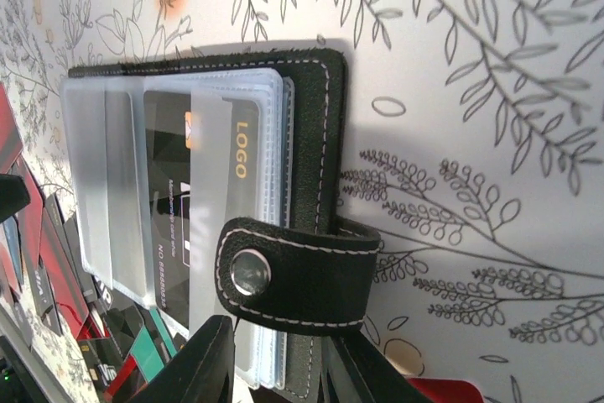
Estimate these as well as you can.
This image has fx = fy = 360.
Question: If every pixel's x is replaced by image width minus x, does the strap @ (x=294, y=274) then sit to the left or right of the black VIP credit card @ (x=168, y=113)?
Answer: left

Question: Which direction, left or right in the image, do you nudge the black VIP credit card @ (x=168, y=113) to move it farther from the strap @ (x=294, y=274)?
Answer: left

